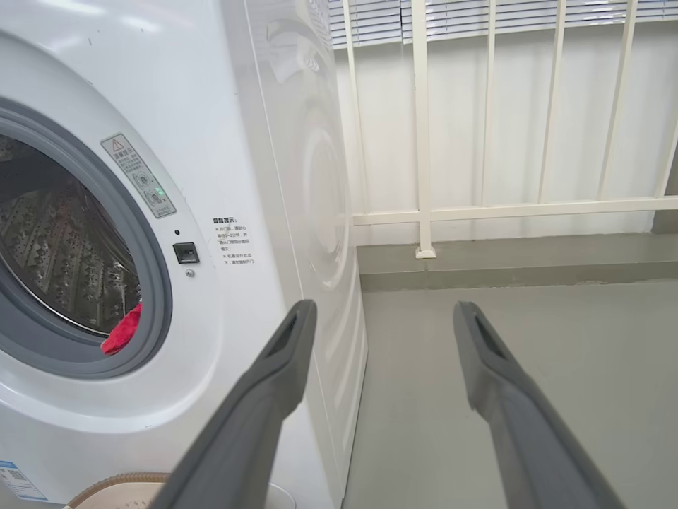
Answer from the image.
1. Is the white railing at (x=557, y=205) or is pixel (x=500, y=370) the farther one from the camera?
the white railing at (x=557, y=205)
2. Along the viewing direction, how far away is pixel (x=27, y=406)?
49.9 centimetres
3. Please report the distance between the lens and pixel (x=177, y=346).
42.3 centimetres
